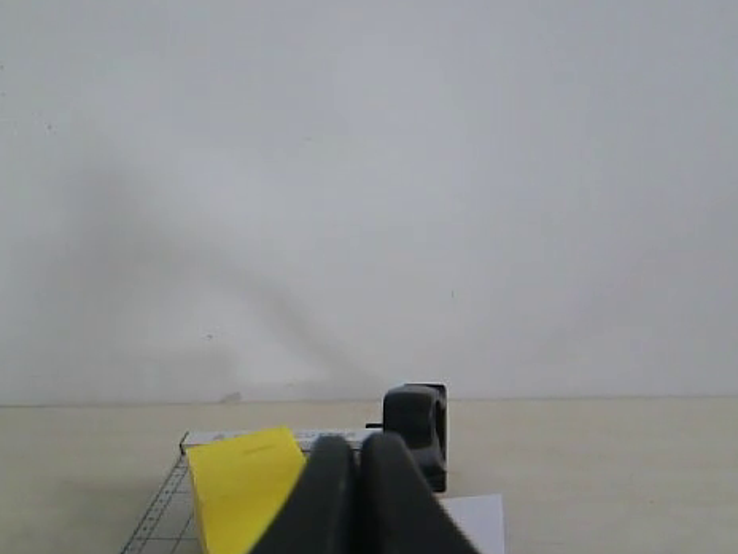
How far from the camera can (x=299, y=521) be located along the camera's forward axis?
0.089 meters

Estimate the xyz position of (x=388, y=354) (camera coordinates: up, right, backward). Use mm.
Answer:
(-69, 18, -700)

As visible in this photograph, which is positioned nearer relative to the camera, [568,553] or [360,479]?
[360,479]

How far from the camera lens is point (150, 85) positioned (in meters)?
0.639

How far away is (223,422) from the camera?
688 mm

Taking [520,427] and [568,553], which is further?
[520,427]

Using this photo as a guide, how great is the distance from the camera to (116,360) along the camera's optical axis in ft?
2.375

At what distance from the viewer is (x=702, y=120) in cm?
61.4

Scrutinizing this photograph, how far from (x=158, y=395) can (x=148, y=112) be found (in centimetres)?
26.2

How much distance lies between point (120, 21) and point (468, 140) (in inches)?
11.53

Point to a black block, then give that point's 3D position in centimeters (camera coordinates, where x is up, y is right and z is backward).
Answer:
(412, 427), at (-5.1, 1.5, -26.5)

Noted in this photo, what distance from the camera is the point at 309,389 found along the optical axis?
718 mm

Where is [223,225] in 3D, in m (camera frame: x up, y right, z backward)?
(0.045, -0.125, -0.673)

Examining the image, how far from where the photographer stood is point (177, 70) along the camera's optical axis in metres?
0.634

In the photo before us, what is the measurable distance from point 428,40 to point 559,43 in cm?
9.9

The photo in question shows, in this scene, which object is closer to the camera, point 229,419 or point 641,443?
point 641,443

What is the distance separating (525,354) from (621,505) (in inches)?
7.00

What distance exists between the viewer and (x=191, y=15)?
61.9cm
